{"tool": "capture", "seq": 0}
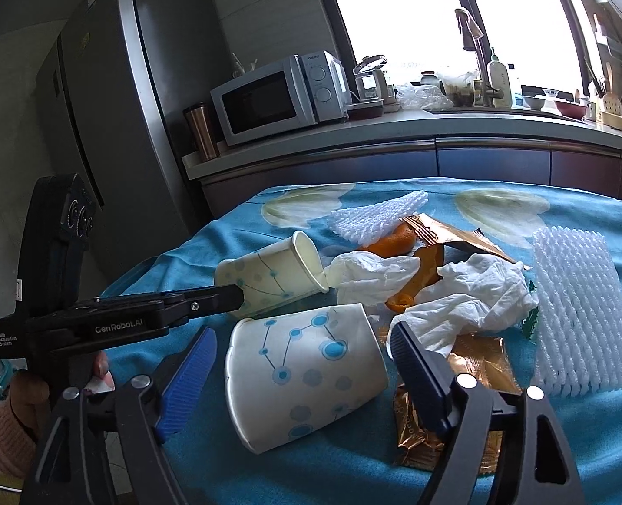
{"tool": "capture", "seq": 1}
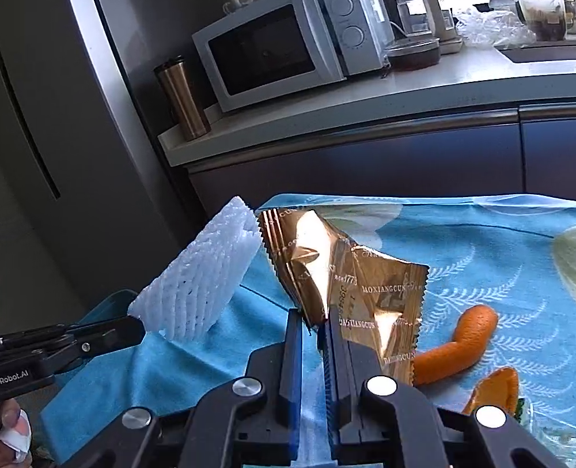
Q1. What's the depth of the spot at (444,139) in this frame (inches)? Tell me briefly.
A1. Around 20.7 inches.

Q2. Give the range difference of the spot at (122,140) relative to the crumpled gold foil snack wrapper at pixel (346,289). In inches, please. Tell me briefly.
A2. My estimate is 23.0 inches.

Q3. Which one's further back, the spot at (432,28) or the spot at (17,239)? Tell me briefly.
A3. the spot at (17,239)

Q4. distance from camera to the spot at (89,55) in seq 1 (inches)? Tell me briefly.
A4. Somewhere near 24.3 inches.

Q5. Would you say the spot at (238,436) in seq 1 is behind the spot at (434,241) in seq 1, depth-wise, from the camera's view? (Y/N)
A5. N

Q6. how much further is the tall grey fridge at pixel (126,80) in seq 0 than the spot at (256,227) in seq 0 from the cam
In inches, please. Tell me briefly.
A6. That's about 6.4 inches.

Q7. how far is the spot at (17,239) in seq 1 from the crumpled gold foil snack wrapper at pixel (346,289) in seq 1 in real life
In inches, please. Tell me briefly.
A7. Around 63.0 inches, point to point.

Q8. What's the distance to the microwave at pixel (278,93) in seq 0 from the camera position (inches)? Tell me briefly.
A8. Maybe 29.5 inches.

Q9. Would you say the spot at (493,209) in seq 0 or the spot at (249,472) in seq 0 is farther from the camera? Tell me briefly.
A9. The spot at (493,209) in seq 0 is deeper.

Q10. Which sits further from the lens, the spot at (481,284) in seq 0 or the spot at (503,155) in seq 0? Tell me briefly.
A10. The spot at (503,155) in seq 0 is more distant.

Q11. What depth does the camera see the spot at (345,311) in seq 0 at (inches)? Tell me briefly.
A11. 5.1 inches, roughly.

